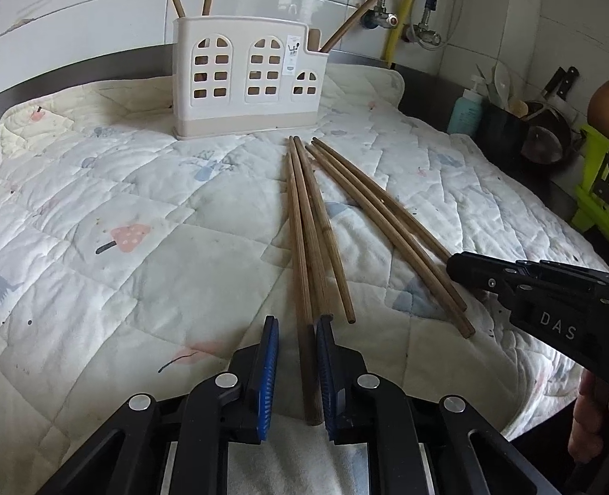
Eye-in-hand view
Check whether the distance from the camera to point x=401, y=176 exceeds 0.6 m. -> no
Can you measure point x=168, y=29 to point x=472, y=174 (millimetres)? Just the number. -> 507
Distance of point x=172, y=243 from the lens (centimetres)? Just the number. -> 15.7
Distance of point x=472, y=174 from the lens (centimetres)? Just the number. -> 33.5
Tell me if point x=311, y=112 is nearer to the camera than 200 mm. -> no
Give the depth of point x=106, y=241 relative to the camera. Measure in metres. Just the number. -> 0.149
